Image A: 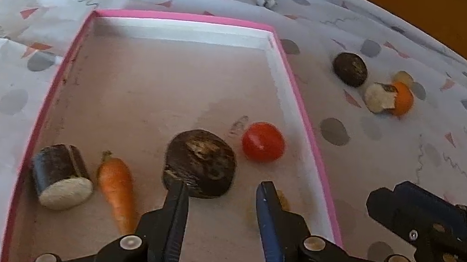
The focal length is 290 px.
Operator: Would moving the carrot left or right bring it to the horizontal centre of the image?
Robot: Right.
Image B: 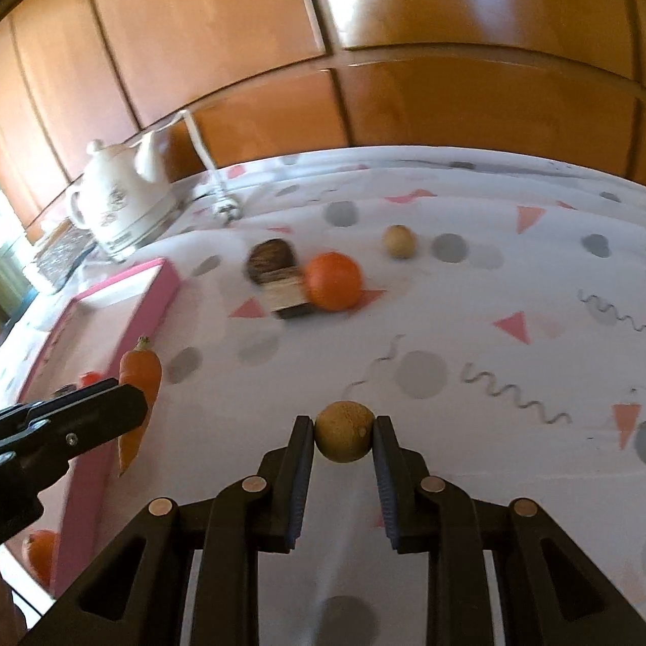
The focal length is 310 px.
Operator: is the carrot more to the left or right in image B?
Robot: Left.
